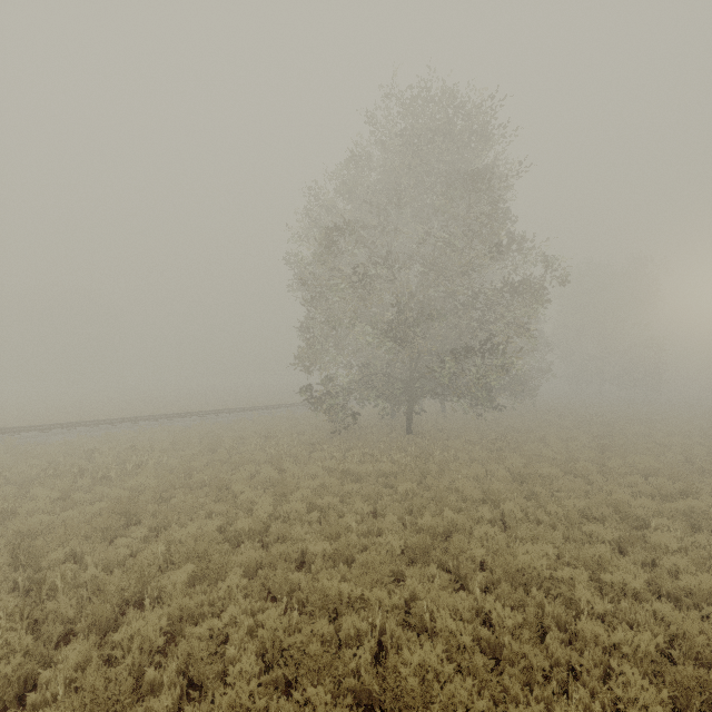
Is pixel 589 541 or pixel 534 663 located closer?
pixel 534 663

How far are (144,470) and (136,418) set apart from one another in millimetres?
14039

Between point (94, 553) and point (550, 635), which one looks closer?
point (550, 635)

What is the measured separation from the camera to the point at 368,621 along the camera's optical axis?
559 centimetres

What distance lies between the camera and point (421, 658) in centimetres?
443

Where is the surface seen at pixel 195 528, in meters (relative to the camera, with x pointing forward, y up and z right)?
(8.19, -3.98, -3.70)

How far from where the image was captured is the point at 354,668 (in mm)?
4680

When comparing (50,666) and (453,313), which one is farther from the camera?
(453,313)

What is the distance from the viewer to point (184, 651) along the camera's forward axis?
15.6 feet

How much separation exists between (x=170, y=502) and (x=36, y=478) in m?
5.05

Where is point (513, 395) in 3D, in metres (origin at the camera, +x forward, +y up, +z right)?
(24.84, -2.76, 10.99)

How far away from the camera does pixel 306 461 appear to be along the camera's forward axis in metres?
14.9

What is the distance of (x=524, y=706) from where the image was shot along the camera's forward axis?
12.9 feet

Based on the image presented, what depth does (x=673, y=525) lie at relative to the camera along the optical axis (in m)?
8.69

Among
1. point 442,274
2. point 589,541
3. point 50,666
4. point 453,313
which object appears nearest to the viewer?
point 50,666

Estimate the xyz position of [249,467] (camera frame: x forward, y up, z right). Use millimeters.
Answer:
(13312, -4181, -3973)

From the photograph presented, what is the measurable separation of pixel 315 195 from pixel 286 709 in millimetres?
19636

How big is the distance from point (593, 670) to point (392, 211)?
15.4 metres

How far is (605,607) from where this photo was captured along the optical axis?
5707mm

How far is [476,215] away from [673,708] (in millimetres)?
14045

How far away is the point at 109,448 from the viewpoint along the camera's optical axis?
15969 mm

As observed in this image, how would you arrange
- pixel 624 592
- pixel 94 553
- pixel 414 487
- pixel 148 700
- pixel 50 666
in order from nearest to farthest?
pixel 148 700
pixel 50 666
pixel 624 592
pixel 94 553
pixel 414 487
